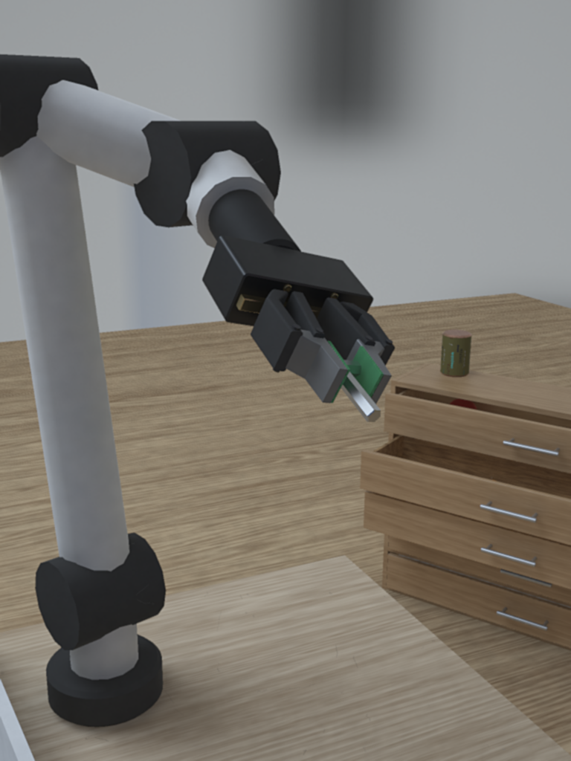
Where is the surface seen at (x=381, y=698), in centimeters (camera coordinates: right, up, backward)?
(8.6, -28.8, -81.4)

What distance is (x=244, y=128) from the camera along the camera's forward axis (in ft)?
2.238

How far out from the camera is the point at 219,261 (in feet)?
1.806

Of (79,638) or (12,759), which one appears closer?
(12,759)

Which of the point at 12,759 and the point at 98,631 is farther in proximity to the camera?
the point at 98,631

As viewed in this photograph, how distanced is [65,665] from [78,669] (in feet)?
0.073

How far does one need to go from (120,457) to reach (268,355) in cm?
293.1

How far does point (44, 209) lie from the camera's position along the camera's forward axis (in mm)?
707

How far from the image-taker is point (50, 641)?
35.28 inches

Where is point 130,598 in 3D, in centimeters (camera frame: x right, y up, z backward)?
(-13.2, -18.5, -76.3)

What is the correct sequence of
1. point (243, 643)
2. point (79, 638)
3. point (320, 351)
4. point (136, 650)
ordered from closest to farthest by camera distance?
1. point (320, 351)
2. point (79, 638)
3. point (136, 650)
4. point (243, 643)

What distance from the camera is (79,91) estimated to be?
0.693 metres

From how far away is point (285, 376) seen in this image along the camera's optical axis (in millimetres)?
4400

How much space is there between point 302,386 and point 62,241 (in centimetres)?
353.5

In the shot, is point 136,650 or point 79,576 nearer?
point 79,576

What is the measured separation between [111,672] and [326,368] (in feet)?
1.395

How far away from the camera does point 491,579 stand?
224.1 cm

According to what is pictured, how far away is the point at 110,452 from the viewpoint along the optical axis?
29.82 inches

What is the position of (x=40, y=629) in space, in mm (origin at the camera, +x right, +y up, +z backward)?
(-250, -254, -918)

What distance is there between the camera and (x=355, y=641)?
900mm

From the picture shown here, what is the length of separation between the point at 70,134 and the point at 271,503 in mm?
2370

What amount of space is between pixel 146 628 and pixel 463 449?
57.13 inches

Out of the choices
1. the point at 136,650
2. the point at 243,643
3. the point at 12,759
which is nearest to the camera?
the point at 12,759
